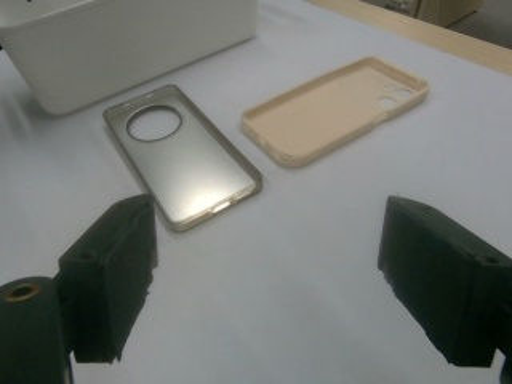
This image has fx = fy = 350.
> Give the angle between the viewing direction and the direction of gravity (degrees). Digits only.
41
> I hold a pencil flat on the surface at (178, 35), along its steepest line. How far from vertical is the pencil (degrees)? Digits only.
2
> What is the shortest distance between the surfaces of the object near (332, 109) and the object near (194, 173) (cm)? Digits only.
1.6
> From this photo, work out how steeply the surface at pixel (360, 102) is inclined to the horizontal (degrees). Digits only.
1
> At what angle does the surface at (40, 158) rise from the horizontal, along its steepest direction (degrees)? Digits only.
0
